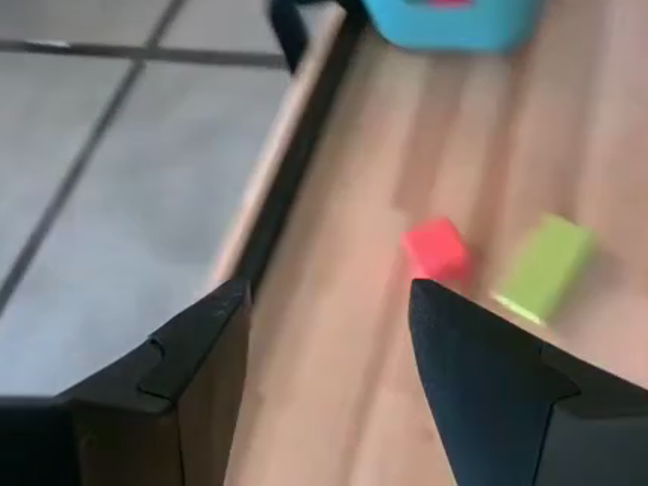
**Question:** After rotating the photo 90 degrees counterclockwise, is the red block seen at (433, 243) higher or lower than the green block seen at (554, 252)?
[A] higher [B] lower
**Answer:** B

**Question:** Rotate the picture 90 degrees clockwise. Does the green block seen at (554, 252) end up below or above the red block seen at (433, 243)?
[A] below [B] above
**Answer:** A

